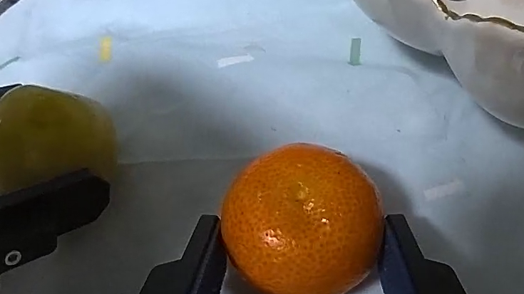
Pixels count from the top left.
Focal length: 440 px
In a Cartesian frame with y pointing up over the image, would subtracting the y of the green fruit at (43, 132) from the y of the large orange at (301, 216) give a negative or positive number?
negative
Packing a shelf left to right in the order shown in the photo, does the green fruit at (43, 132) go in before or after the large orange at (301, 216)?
before
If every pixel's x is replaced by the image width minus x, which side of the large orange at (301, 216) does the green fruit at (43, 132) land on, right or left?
right
